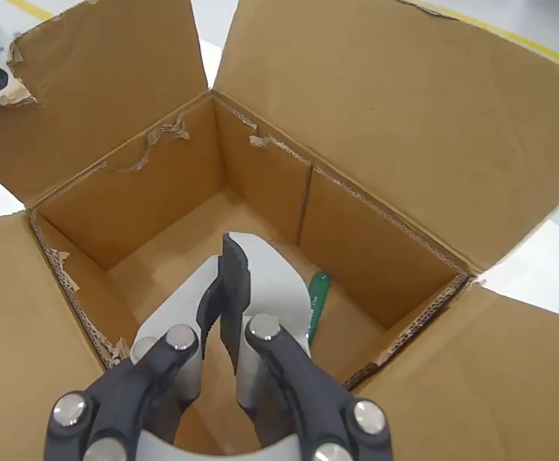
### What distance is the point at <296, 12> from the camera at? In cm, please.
25.4

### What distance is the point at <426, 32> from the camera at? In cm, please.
21.2

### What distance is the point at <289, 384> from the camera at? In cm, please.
7.1

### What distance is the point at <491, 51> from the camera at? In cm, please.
19.5

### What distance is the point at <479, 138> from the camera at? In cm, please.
20.6

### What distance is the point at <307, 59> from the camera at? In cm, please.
25.9

